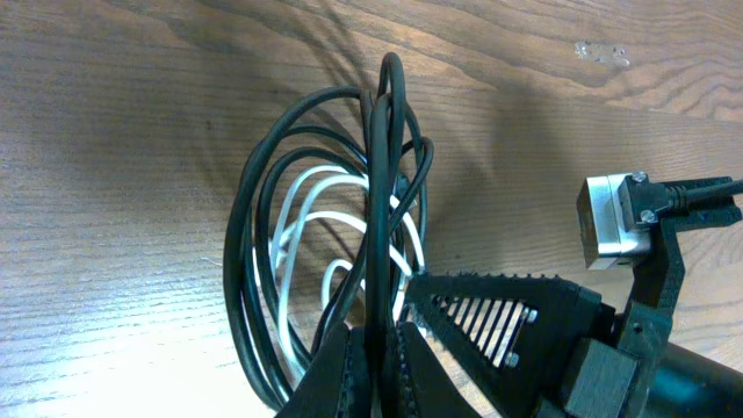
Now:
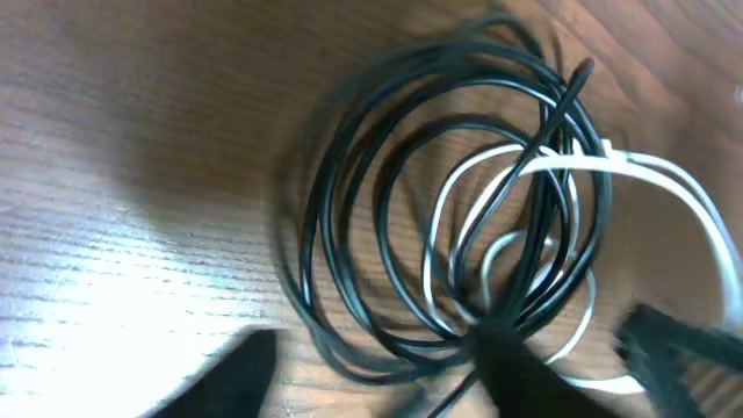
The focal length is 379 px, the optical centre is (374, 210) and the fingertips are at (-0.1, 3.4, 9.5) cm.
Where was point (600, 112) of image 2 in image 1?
[458, 100]
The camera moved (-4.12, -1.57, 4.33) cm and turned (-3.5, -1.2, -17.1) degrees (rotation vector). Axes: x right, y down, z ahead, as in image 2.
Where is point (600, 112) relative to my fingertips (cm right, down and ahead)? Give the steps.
Match in image 1: (458, 100)
Lens distortion: small
Without the rotation = (458, 100) rotated by (3.5, 1.2, 17.1) degrees = (501, 106)
Shift in x = 501 - 600 = -99 px
Pixels from centre = 501 - 374 = 127 px
Depth = (focal length * move right - pixels from centre * move ahead) / shift = (379 * (-4.12) - 127 * 4.33) / (-99) = (-1561.48 - 549.91) / (-99) = -2111.39 / (-99) = 21.3 cm
Right of the camera ~ 12.9 cm
Down from the camera ~ -5.6 cm
Offset = (right, down, depth) - fingertips = (12.9, -5.6, 21.3) - (-0.1, 3.4, 9.5) = (13.0, -9.0, 11.8) cm
Would the fingertips close on that exact spot? no
